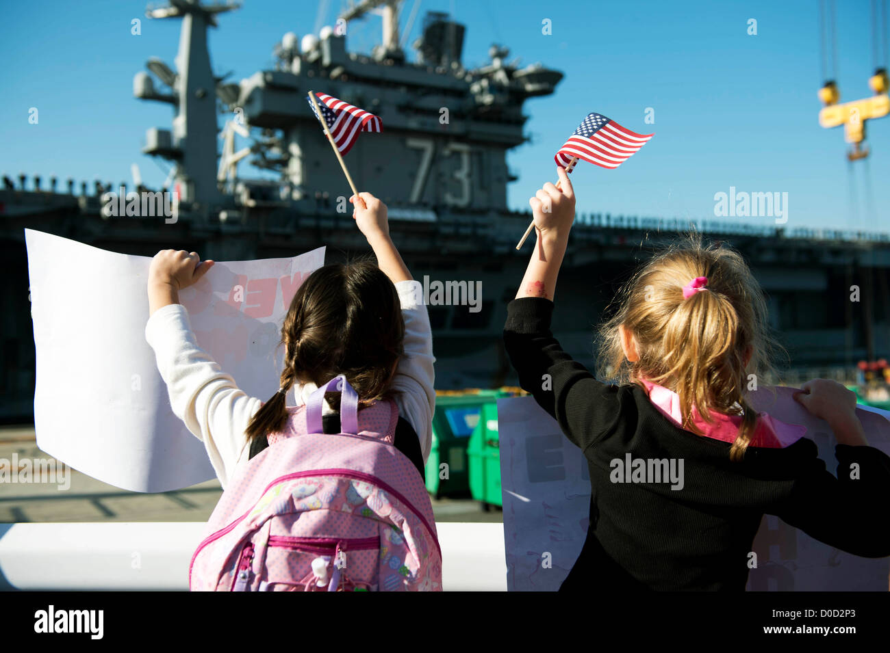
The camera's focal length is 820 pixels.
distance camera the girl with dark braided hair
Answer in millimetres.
1030 millimeters

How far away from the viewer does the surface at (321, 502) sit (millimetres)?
907 millimeters

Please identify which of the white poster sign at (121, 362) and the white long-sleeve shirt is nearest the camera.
The white long-sleeve shirt

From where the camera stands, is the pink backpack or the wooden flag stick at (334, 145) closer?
The pink backpack

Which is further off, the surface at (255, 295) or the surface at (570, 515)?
The surface at (255, 295)

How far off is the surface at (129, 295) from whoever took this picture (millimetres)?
1315 millimeters

